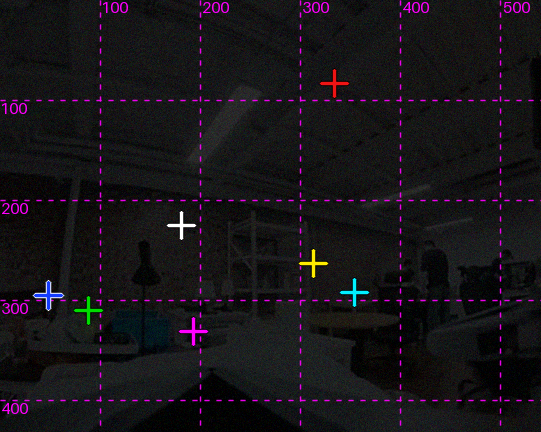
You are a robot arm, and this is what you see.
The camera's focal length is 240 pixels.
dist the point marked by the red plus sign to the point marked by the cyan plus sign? 13.5 ft
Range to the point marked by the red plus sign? 6.6 ft
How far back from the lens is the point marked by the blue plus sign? 6.0 ft
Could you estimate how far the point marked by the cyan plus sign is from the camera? 16.4 ft
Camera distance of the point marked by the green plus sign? 3.1 ft
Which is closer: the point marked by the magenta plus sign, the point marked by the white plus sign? the point marked by the magenta plus sign
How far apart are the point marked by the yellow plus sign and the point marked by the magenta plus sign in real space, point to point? 11.5 ft
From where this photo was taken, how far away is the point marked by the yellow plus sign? 14.7 ft
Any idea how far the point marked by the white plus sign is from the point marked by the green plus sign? 7.5 ft
